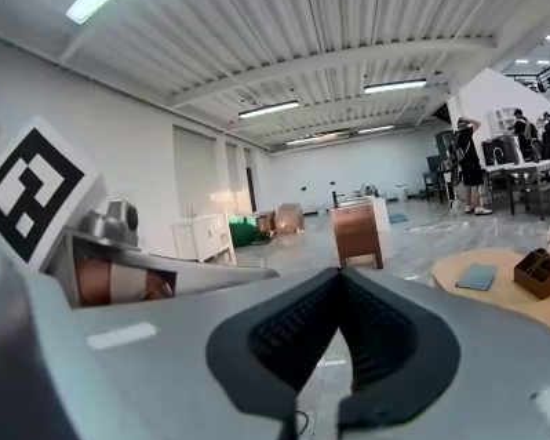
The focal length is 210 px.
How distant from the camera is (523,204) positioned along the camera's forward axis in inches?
71.03

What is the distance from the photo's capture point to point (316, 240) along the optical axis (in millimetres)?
3873

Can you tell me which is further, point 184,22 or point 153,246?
point 153,246

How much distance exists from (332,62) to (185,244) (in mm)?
3424

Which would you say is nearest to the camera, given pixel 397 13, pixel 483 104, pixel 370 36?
pixel 397 13

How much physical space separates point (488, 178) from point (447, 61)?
2.28 m

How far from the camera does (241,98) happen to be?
11.845ft

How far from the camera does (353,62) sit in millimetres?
2143

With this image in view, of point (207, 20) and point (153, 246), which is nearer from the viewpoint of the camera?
point (207, 20)

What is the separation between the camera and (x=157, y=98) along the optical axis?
10.006ft

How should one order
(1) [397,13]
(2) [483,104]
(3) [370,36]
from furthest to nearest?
1. (2) [483,104]
2. (3) [370,36]
3. (1) [397,13]

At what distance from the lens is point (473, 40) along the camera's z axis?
1295mm

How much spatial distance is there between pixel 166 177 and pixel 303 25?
312.9cm

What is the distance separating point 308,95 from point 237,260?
131.59 inches

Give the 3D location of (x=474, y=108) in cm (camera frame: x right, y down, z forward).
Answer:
(397.2, -212.3, 249.8)

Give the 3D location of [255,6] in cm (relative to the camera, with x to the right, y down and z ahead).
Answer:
(-37.4, -207.2, 147.3)

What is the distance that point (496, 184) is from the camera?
2293 mm

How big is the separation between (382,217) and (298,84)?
290.4cm

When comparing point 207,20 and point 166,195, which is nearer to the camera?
point 207,20

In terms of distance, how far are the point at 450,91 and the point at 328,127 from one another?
2931mm

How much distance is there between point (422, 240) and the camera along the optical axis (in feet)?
8.03

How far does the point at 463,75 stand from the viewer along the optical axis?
2.12 metres

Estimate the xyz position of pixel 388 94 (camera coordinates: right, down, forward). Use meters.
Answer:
(2.216, -2.535, 3.274)
